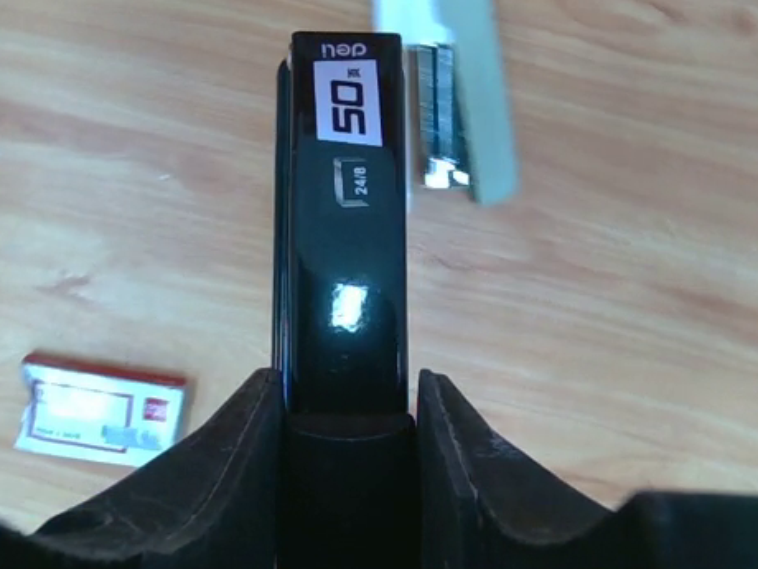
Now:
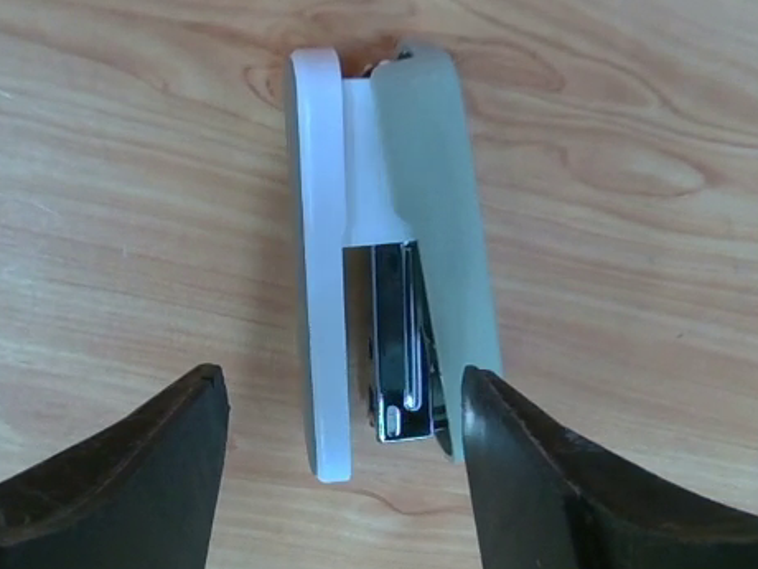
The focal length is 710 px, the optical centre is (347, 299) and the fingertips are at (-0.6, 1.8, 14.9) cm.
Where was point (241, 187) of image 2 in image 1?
[340, 21]
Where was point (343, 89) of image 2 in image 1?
out of view
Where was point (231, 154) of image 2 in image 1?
out of view
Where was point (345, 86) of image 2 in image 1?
out of view
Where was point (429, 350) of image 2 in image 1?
[461, 139]
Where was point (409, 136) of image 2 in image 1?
out of view
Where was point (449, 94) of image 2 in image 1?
out of view
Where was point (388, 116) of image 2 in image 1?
out of view
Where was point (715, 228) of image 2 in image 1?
[680, 57]
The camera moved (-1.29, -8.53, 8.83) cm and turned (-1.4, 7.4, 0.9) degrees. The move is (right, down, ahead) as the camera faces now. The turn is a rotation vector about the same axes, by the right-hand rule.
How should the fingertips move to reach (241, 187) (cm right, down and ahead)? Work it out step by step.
Match in image 1: (340, 21)
Lens distortion: small
Corrected for the turn = (340, 21) rotated by (1.4, -7.4, -0.9) degrees = (243, -1)
Shift in y = -1 - 187 = -188 px
Pixels from centre = -1 - 299 = -300 px
Depth = (focal length * move down - pixels from centre * move ahead) / shift = (710 * (-8.53) - (-300) * 8.83) / (-188) = (-6056.3 - (-2649)) / (-188) = -3407.3 / (-188) = 18.1 cm
Right of the camera = (x - centre x) * depth / focal length = (241 - 347) * 18.1 / 710 = -2.7 cm
Down from the camera = (y - centre y) * depth / focal length = (187 - 299) * 18.1 / 710 = -2.9 cm
Offset = (right, down, depth) - fingertips = (-2.7, -2.9, 18.1) - (-0.6, 1.8, 14.9) = (-2.1, -4.7, 3.2) cm
Would closing now pinch that exact spot? no
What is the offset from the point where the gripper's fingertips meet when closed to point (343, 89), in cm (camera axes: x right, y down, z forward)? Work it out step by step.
Match in image 1: out of view, so can't triangulate
Depth ≈ 15.3 cm
Right of the camera = (x - centre x) * depth / focal length = (343 - 347) * 15.3 / 710 = -0.1 cm
Down from the camera = (y - centre y) * depth / focal length = (89 - 299) * 15.3 / 710 = -4.5 cm
Offset = (right, down, depth) - fingertips = (-0.1, -4.5, 15.3) - (-0.6, 1.8, 14.9) = (0.5, -6.3, 0.4) cm
Would closing now pinch that exact spot? no
